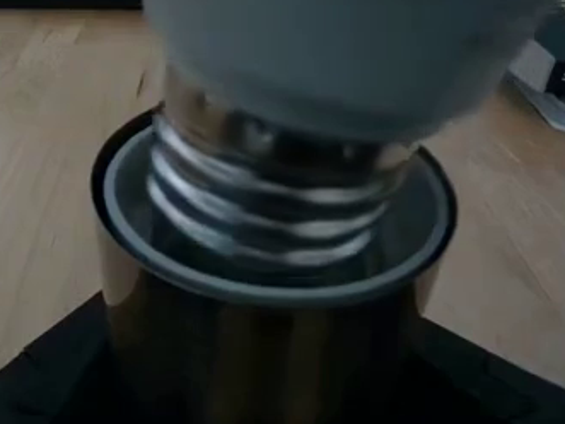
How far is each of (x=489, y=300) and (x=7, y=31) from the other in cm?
27.1

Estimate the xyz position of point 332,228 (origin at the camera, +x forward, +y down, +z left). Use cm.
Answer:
(6.1, 0.2, -0.5)

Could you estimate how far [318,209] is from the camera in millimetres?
58

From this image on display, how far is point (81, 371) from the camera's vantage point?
0.213ft

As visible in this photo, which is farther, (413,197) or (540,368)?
(540,368)

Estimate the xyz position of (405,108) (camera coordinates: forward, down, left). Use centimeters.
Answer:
(5.0, -0.9, -1.0)

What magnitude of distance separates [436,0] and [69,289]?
4.95 inches

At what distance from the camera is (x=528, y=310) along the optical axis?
156mm

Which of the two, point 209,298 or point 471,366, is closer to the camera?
point 209,298

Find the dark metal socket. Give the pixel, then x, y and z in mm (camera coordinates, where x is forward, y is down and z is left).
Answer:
[262,342], at (58, 14, 2)

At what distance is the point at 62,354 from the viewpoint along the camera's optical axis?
6.8 centimetres

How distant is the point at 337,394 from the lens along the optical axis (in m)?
0.067

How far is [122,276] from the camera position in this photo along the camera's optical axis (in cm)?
6.1

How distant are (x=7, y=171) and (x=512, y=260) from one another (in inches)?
6.46

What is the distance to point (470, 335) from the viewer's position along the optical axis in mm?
147

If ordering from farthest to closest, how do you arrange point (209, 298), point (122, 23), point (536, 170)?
1. point (122, 23)
2. point (536, 170)
3. point (209, 298)

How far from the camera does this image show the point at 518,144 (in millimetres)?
226

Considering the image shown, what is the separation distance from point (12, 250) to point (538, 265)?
151 millimetres
